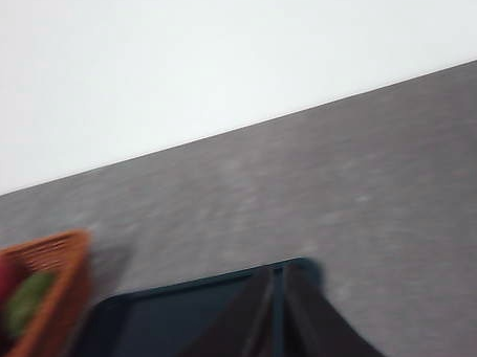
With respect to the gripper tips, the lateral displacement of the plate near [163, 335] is 11.0 centimetres left.
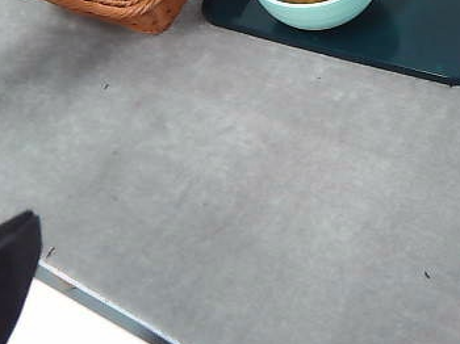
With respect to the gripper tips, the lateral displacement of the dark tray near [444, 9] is 15.6 centimetres right.
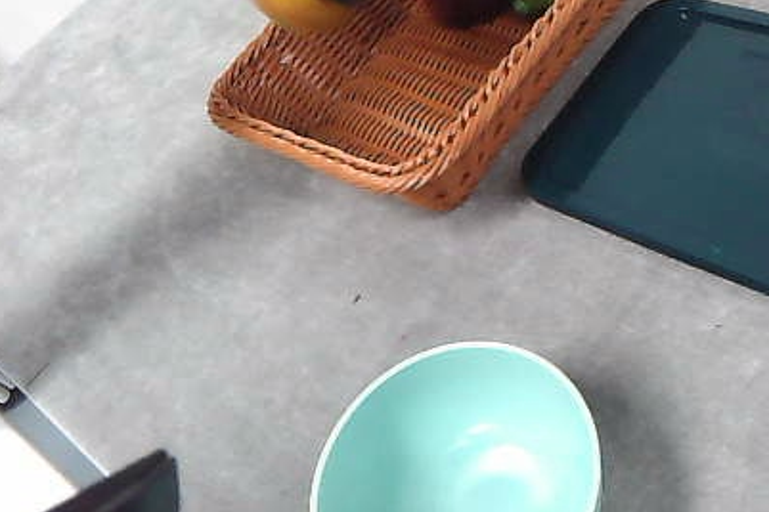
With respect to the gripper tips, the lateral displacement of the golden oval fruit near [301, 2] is 10.3 centimetres left.
